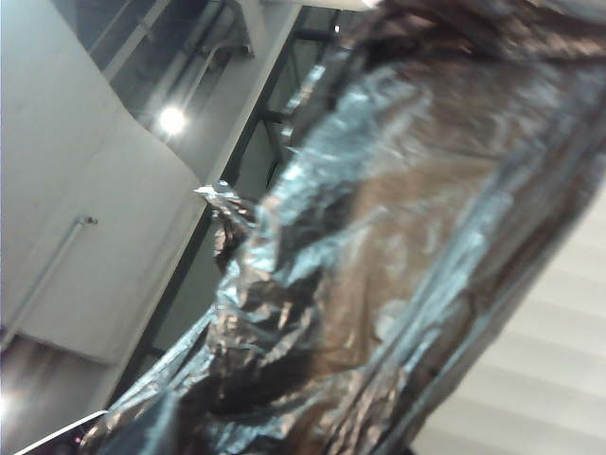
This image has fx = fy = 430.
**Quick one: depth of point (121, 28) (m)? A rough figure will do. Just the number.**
3.8

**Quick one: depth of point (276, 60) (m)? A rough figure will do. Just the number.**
4.7

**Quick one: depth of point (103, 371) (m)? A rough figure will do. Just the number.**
2.8

